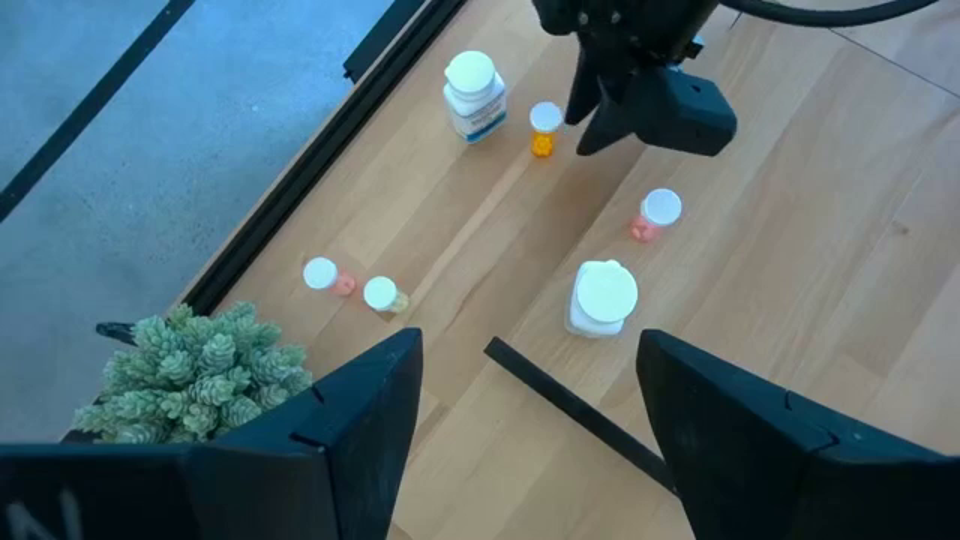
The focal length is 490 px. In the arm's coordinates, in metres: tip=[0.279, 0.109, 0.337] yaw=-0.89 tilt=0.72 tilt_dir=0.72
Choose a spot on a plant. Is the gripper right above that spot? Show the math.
Plant: pixel (188, 369)
Going straight down, the gripper lands at: (510, 435)
Gap right in the picture ≈ -0.220 m
Gap up in the picture ≈ 0.037 m
Picture right, in the arm's axes = (cos(yaw), sin(yaw)) = (cos(-0.89), sin(-0.89)) = (0.629, -0.777)
Picture up, in the arm's axes = (-sin(yaw), cos(yaw)) = (0.777, 0.629)
Move = gap right · picture right + gap up · picture up = -0.220 · (0.629, -0.777) + 0.037 · (0.777, 0.629) = (-0.110, 0.194) m
New position = tip + move = (0.279, 0.109) + (-0.110, 0.194) = (0.169, 0.303) m
Distance to move = √((-0.110)² + 0.194²) = 0.223 m
Lined up (within 0.02 m)? 0.223 ≥ 0.02, so no
